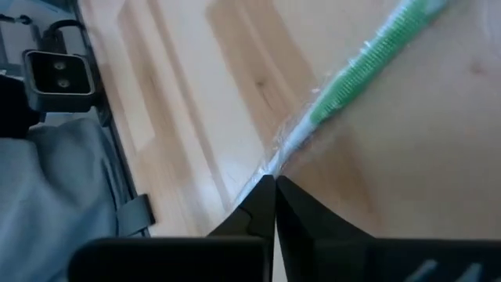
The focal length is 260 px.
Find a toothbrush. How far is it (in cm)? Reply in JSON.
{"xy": [326, 108], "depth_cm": 10.1}
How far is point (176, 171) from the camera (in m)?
0.177
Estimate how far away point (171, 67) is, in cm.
17.1
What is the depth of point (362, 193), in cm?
9.8
